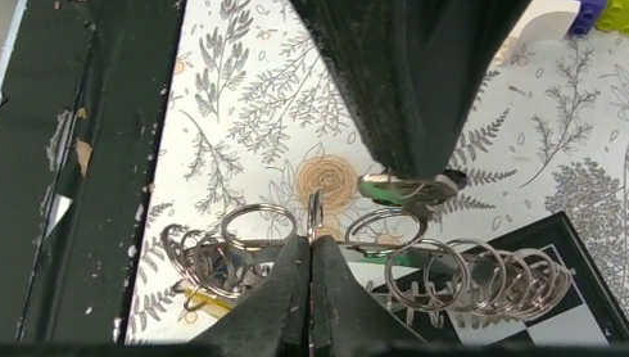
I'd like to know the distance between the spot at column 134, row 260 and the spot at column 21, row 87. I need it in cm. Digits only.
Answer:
15.6
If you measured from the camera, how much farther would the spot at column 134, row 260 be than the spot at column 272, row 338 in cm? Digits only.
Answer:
27.0
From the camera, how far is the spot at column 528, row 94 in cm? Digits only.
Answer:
37.0
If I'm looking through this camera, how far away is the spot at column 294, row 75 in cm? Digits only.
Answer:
38.6
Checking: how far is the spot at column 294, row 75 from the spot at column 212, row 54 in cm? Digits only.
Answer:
6.2
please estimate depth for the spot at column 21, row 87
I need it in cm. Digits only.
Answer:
39.3
